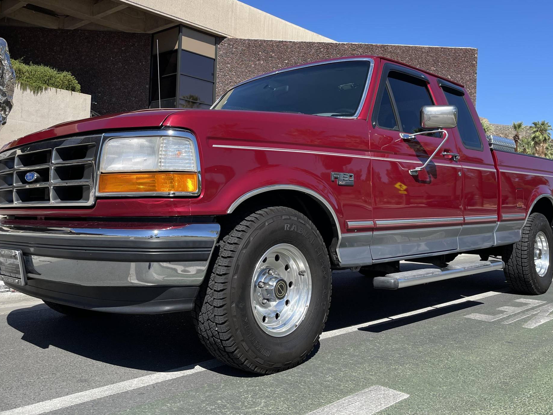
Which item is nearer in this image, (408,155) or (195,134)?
(195,134)

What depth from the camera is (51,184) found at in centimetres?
302

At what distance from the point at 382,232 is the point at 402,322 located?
109 centimetres

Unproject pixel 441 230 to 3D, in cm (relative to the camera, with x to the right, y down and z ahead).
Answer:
(138, 19, 439)

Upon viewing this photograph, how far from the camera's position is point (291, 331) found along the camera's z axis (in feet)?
10.3

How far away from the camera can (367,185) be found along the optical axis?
145 inches

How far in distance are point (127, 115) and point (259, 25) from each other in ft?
71.1

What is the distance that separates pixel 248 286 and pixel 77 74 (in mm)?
20092

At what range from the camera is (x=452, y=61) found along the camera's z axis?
24.8 m

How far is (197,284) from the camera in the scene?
8.83 ft

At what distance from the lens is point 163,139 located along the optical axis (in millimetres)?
2727

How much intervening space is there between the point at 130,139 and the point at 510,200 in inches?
163

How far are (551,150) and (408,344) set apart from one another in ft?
231

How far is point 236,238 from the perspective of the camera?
9.29ft

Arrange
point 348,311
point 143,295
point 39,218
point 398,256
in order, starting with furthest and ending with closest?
point 348,311 > point 398,256 > point 39,218 > point 143,295

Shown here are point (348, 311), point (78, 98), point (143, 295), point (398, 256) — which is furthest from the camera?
point (78, 98)

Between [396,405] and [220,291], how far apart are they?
3.46 feet

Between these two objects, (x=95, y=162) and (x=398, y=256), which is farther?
(x=398, y=256)

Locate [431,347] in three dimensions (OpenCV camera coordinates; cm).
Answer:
(109, 98, 367)

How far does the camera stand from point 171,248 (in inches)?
101

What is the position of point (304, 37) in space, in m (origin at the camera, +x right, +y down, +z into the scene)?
(1.37, -8.37, 25.76)

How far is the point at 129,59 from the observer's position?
2067 cm

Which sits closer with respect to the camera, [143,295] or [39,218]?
[143,295]
